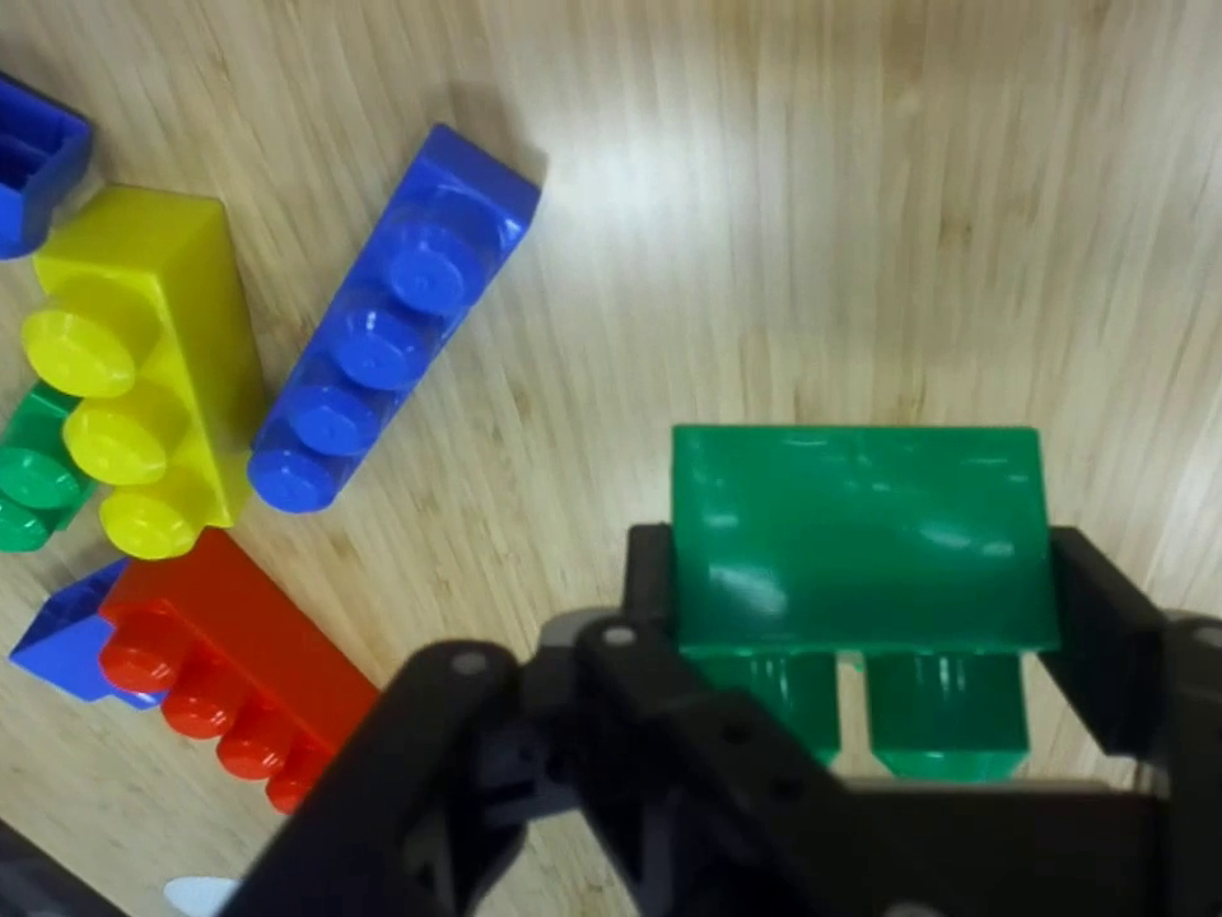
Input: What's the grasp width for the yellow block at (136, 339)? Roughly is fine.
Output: 59 mm
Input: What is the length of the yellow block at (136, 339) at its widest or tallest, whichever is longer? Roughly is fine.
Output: 105 mm
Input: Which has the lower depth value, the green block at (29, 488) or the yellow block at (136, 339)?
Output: The yellow block
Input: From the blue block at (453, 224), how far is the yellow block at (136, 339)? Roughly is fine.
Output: 90 mm
